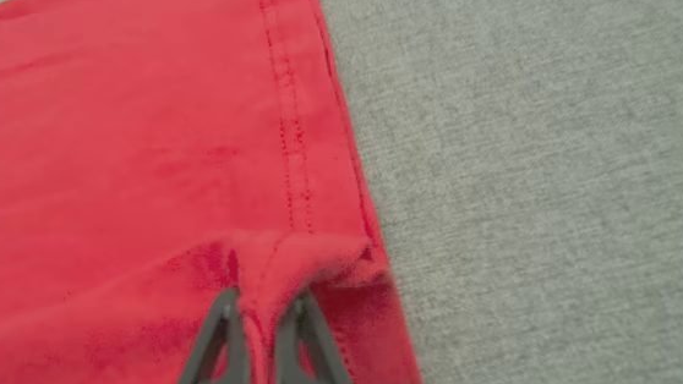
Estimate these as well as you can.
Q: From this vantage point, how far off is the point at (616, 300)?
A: Around 13.1 centimeters.
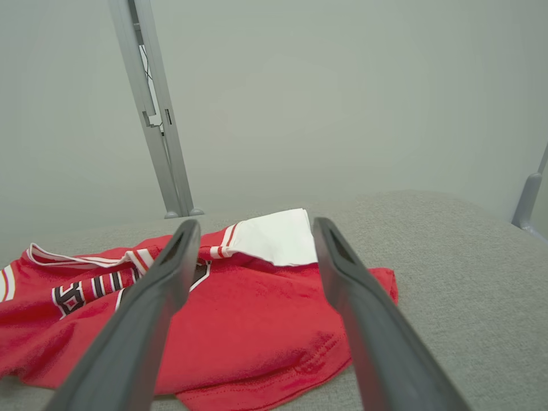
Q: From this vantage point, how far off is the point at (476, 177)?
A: Around 79.9 centimeters.
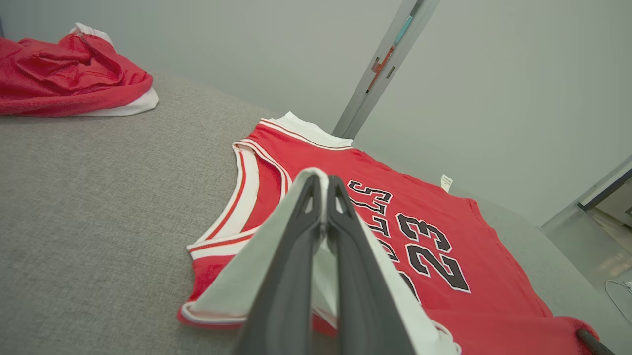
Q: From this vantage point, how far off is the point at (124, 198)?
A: Around 18.4 centimeters.
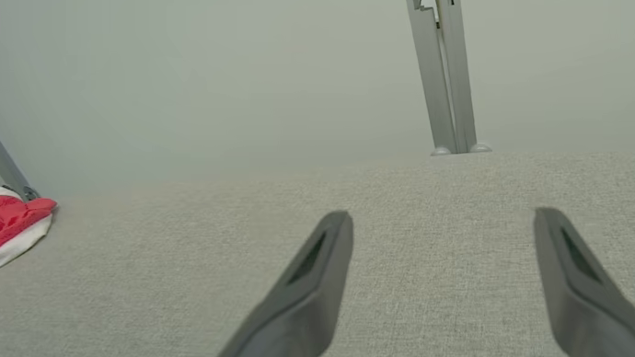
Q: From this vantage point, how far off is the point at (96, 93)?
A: Around 99.1 centimeters.
